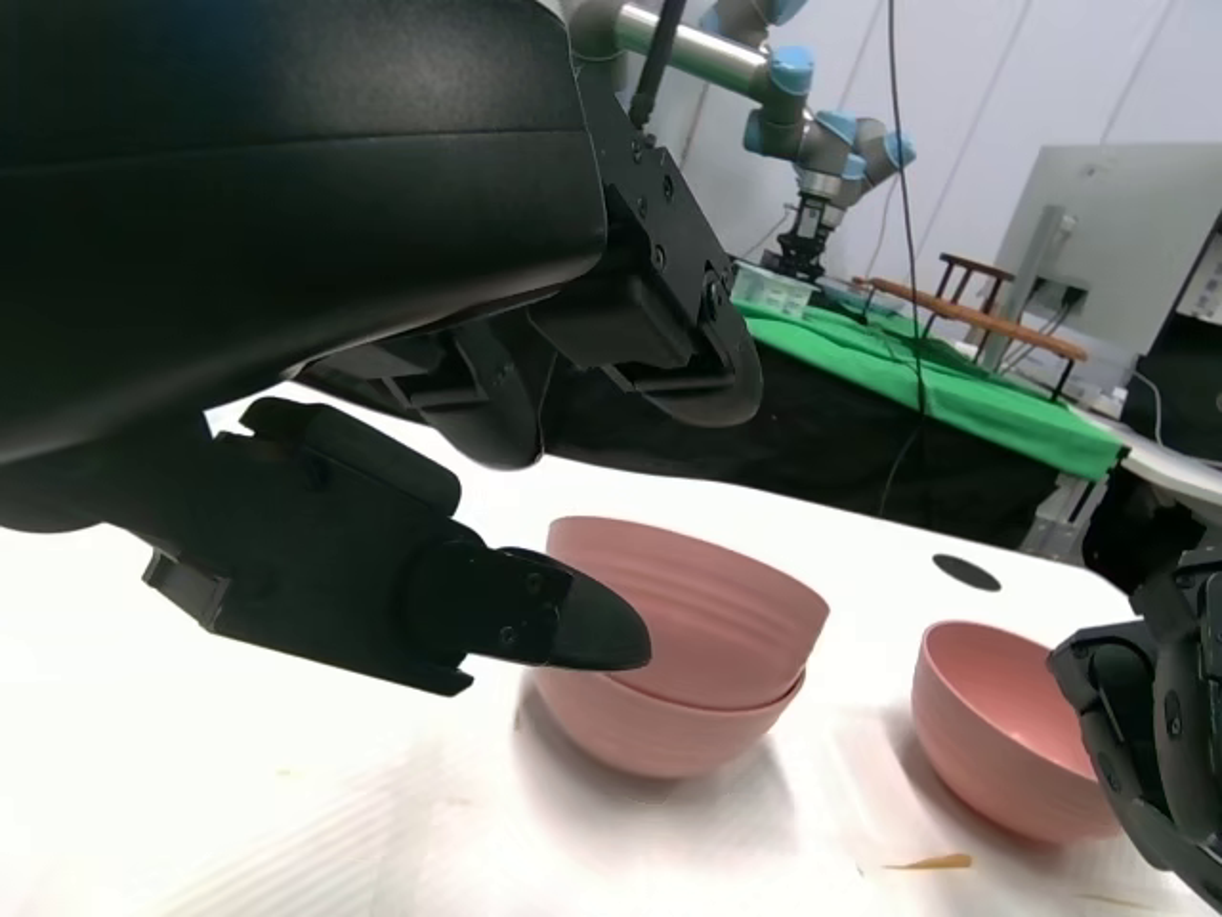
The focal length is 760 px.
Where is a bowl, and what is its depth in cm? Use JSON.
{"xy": [999, 736], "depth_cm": 31.0}
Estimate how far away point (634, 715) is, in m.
0.270
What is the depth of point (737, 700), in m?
0.275
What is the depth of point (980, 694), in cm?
40.1
